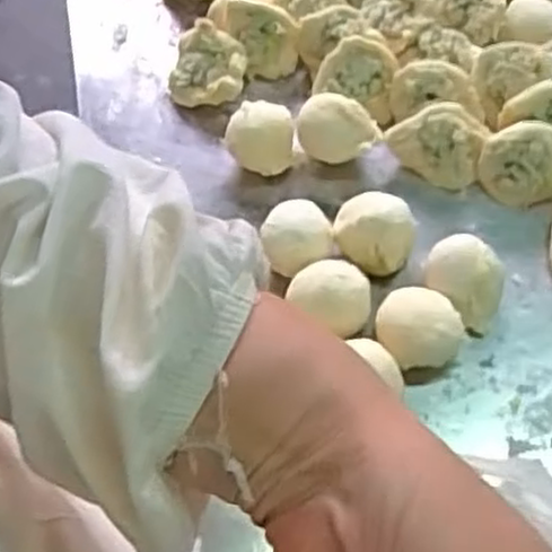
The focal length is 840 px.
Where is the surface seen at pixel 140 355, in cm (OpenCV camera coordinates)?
(-3.6, 2.0, 23.3)

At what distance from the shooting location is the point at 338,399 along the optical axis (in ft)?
0.810

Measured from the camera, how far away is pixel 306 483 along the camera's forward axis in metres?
0.247

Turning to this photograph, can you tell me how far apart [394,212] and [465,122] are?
0.285 feet

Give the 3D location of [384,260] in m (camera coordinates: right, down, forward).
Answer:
(0.062, -0.010, 0.479)

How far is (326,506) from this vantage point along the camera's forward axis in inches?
9.52

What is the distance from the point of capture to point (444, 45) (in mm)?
547

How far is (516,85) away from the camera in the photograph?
1.734ft

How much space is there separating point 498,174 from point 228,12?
218 mm

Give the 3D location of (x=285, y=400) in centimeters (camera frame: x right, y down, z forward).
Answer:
(0.3, 3.4, 24.7)

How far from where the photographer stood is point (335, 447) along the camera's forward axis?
0.793ft

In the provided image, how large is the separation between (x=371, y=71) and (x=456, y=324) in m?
0.192

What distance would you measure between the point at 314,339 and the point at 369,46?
33.8 cm

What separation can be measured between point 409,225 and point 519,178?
3.34 inches

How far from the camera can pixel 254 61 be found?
1.866ft

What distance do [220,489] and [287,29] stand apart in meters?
0.375

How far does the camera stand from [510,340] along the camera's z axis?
47.5 cm

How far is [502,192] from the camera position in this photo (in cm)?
51.8
